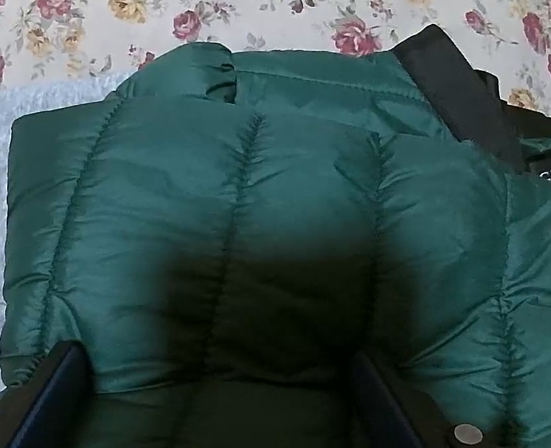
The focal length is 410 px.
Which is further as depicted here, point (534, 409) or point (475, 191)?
point (475, 191)

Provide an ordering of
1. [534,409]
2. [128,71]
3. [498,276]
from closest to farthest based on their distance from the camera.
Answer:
[534,409]
[498,276]
[128,71]

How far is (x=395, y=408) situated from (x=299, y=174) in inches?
2.97

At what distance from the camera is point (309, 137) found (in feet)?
0.461

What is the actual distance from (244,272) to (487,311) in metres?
0.075

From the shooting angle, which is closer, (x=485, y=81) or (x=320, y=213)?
(x=320, y=213)

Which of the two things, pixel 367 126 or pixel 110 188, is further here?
pixel 367 126

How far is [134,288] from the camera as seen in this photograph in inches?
4.05

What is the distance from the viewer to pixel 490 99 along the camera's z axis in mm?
166

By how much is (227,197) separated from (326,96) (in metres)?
0.073

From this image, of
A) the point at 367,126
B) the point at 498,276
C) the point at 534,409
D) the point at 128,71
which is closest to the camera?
the point at 534,409

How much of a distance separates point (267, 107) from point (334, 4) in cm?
10.9

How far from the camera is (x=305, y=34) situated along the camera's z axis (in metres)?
0.221

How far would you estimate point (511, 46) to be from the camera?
0.219 meters

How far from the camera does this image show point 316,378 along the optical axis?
101 mm

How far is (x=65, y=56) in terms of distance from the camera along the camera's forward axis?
0.222 meters

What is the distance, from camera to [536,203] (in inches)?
5.29

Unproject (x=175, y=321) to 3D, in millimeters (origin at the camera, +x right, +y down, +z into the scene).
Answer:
(-25, 25, 100)

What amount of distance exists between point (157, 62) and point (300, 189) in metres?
0.091

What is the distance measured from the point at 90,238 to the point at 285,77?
106 millimetres

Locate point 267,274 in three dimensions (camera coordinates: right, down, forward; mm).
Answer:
(-2, 14, 110)

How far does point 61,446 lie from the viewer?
0.256ft

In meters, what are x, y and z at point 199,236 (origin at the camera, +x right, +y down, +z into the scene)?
(-0.021, 0.003, 0.113)
